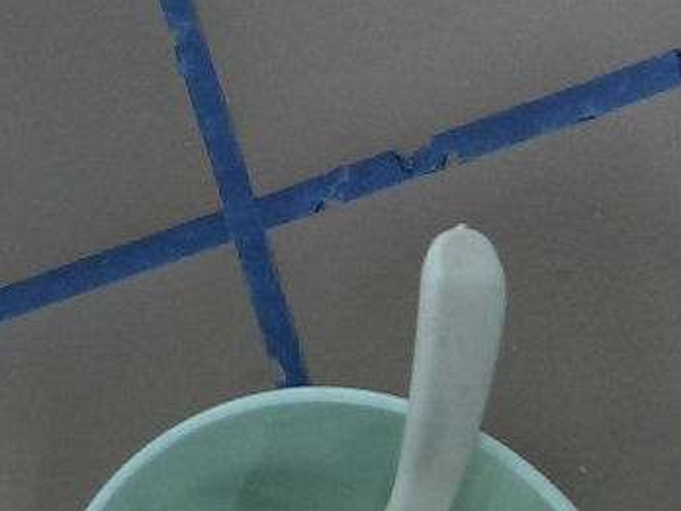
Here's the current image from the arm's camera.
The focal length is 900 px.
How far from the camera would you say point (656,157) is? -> Estimated at 24.1 centimeters.
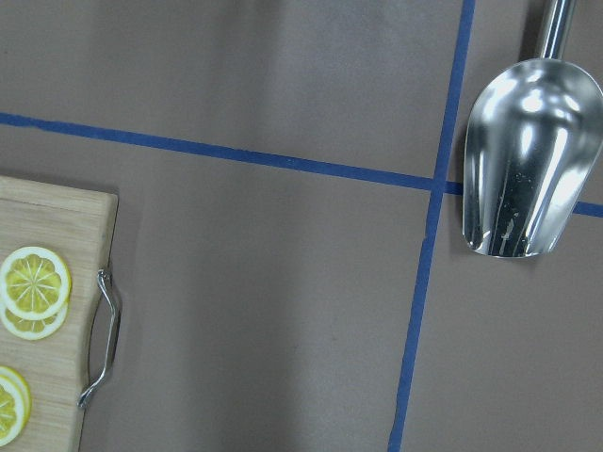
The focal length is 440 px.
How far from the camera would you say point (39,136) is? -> Estimated at 37.1 centimeters.
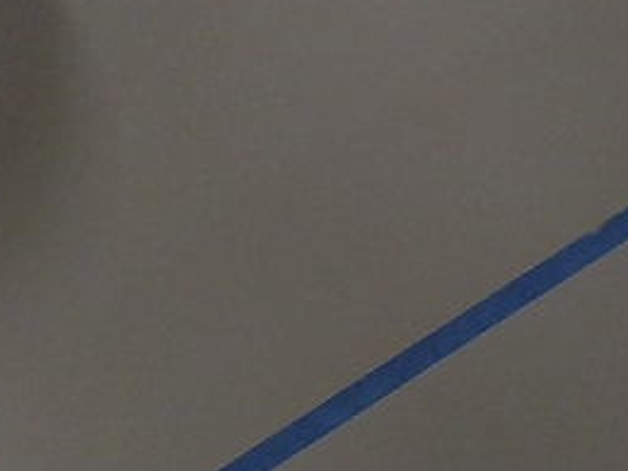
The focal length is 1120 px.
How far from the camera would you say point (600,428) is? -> Estimated at 39.1 centimeters.
